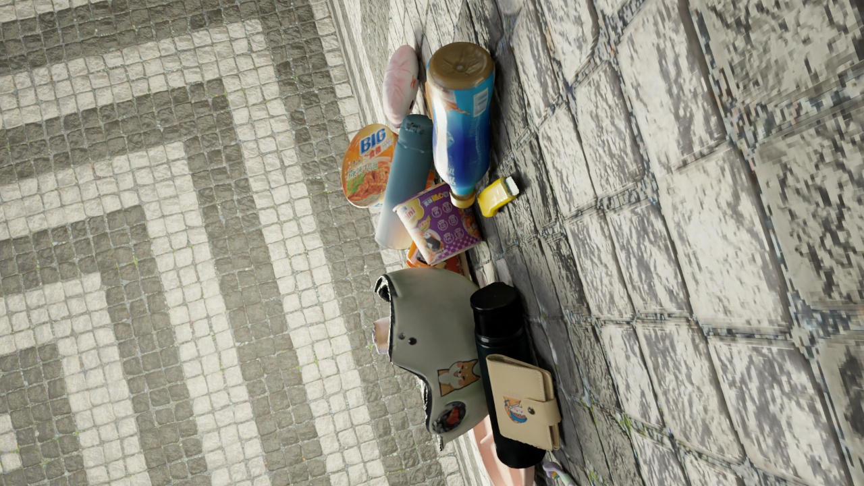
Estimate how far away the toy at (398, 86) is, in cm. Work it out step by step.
Opposite edges: (403, 44), (396, 128)
Physical size parallel to the image plane ≈ 13.6 cm
Size in the image = √((403 - 396)² + (128 - 44)²) = 84 px
Focal length ≈ 620 px
Distance = focal length · physical size / size in the image = 620 · 13.6 / 84 = 100.4 cm
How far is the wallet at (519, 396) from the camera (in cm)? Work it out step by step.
Opposite edges: (487, 356), (558, 449)
Physical size parallel to the image plane ≈ 13.7 cm
Size in the image = √((558 - 487)² + (449 - 356)²) = 117 px
Distance = focal length · physical size / size in the image = 620 · 13.7 / 117 = 72.6 cm
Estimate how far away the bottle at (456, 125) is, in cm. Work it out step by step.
Opposite edges: (460, 41), (460, 207)
Physical size parallel to the image plane ≈ 17.8 cm
Size in the image = 207 - 41 = 166 px
Distance = focal length · physical size / size in the image = 620 · 17.8 / 166 = 66.5 cm
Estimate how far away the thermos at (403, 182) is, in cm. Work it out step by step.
Opposite edges: (422, 114), (391, 249)
Physical size parallel to the image plane ≈ 22.4 cm
Size in the image = √((422 - 391)² + (249 - 114)²) = 139 px
Distance = focal length · physical size / size in the image = 620 · 22.4 / 139 = 99.9 cm
